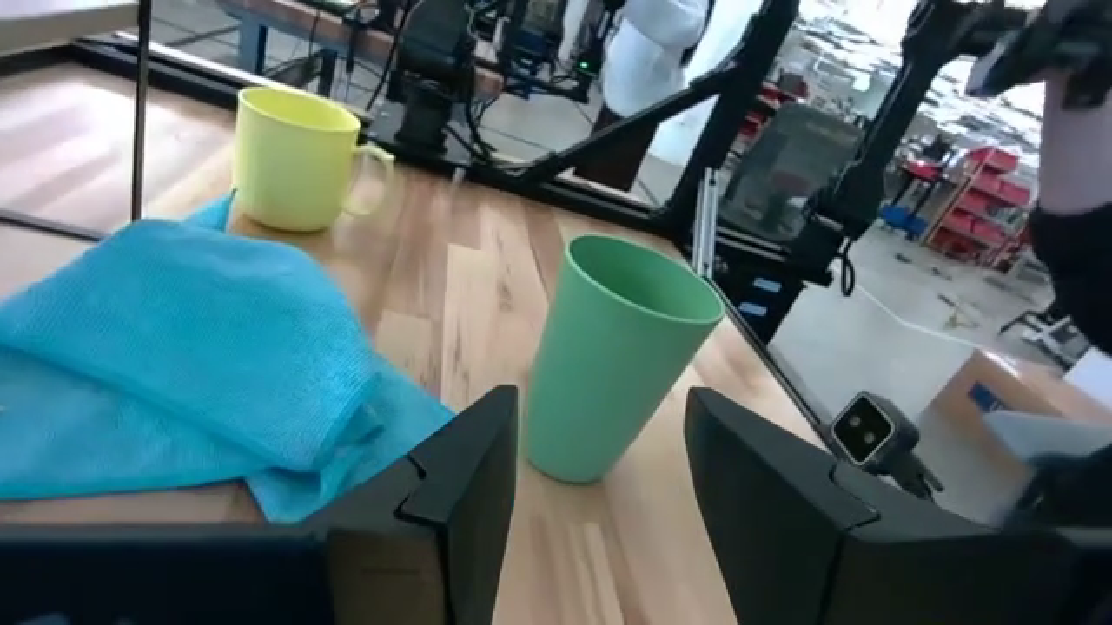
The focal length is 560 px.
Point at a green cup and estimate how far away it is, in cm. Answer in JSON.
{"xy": [635, 313], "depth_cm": 24.6}
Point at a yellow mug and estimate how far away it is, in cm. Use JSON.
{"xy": [296, 129], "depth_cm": 39.7}
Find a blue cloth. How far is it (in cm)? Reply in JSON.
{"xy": [195, 374], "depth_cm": 25.7}
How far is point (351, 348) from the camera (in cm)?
26.2
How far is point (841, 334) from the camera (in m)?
3.604
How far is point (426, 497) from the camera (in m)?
0.064
